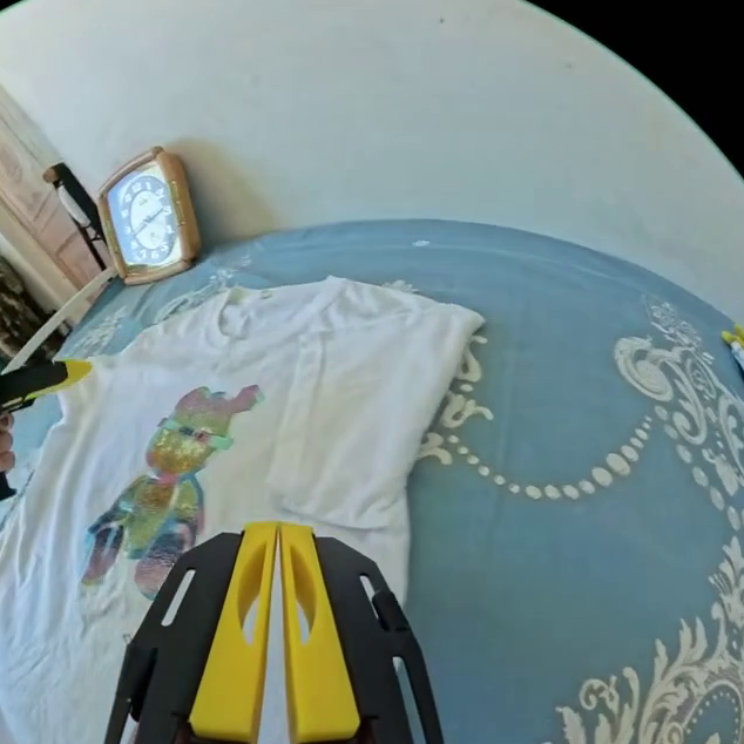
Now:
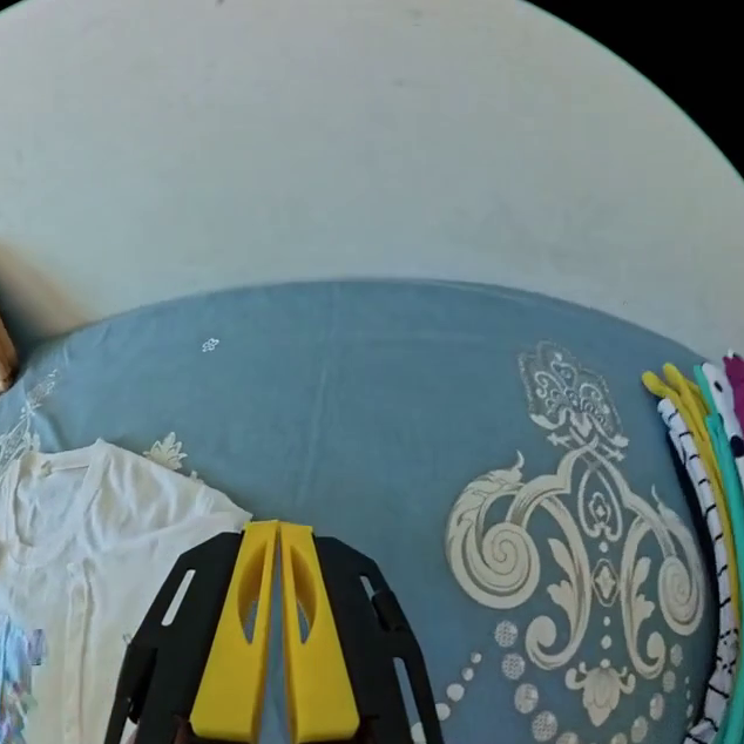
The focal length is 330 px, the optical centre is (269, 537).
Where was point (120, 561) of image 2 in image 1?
[366, 332]
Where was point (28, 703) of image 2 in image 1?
[219, 446]
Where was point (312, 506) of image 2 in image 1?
[526, 324]
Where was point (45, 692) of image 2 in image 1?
[248, 438]
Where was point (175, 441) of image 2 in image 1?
[405, 284]
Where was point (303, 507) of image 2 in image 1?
[519, 323]
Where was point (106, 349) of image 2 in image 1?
[311, 241]
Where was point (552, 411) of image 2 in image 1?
[664, 326]
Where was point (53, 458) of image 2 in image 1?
[272, 289]
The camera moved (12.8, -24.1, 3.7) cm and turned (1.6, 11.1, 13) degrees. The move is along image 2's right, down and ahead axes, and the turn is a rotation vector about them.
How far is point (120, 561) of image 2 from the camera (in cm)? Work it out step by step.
In image 1: (366, 332)
Lens distortion: too large to triangulate
Estimated depth ≈ 28.6 cm
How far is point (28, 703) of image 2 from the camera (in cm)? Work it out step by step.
In image 1: (219, 446)
Lens distortion: too large to triangulate
Estimated depth ≈ 27.1 cm
